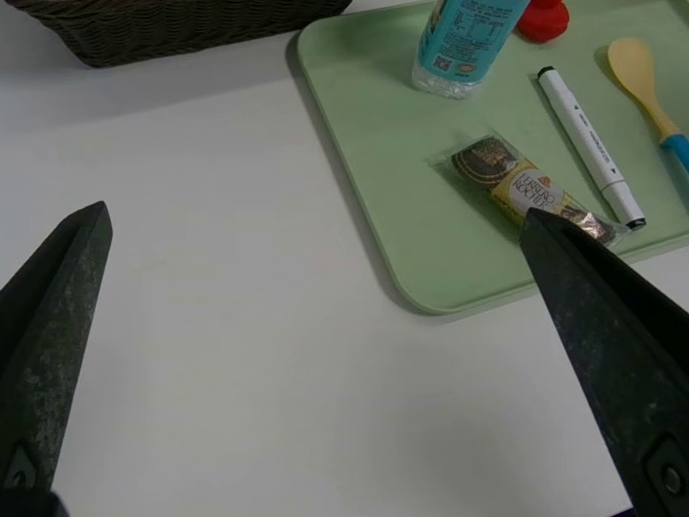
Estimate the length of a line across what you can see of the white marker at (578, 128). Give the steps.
True size ≈ 15.0 cm
Edge pixels: (542, 69), (638, 228)
Size in pixels = sqrt((638 - 542)^2 + (228 - 69)^2) = 186 px
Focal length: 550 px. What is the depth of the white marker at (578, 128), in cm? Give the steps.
Distance from the camera = focal length * true size / size in pixels = 550 * 15.0 / 186 = 44.4 cm
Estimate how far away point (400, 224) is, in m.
0.40
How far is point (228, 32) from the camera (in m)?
0.44
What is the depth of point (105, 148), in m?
0.41
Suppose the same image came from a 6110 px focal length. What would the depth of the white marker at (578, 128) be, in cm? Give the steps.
Distance from the camera = focal length * true size / size in pixels = 6110 * 15.0 / 186 = 492.7 cm
